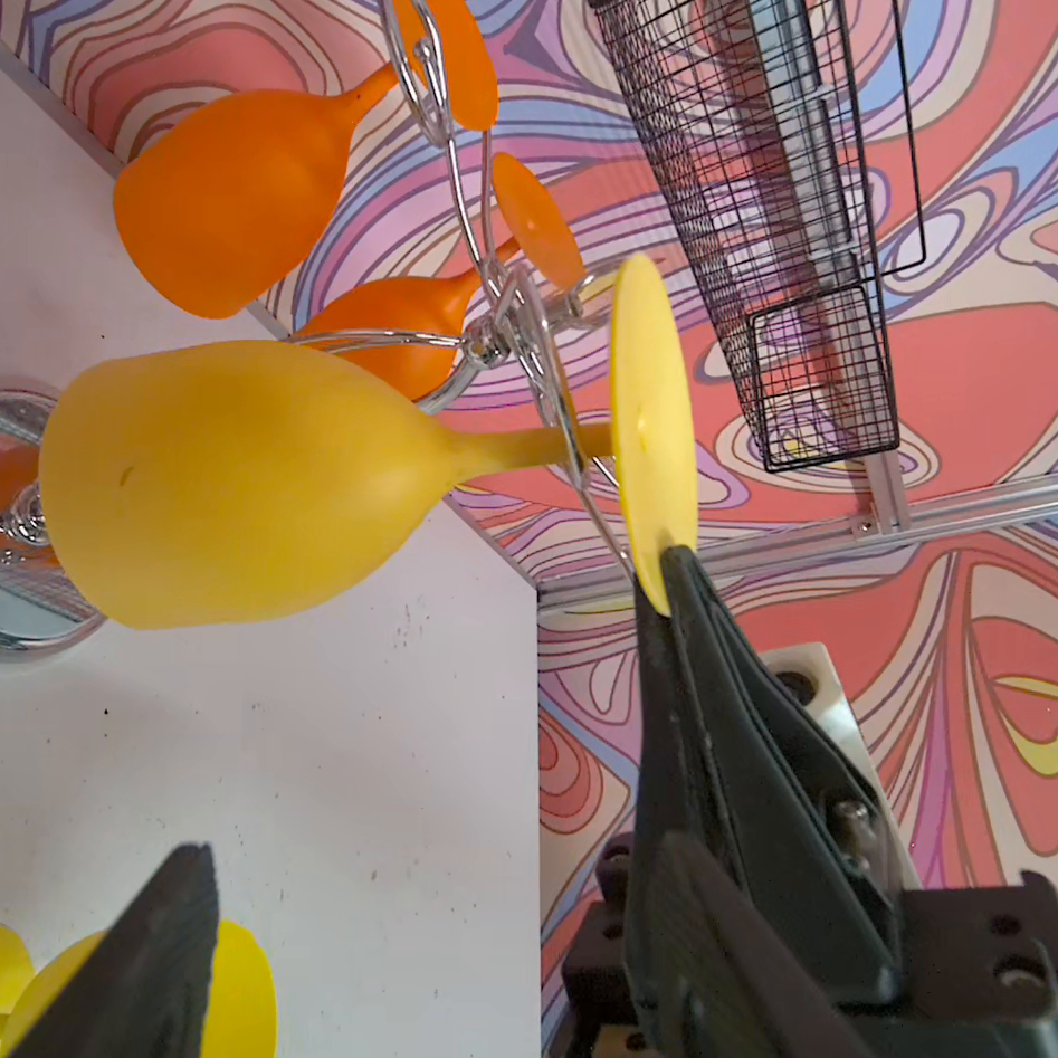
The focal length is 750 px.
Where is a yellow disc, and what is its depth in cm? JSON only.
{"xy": [651, 397], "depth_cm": 16.6}
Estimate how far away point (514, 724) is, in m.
0.900
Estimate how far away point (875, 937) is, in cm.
13.0
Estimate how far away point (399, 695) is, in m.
0.718
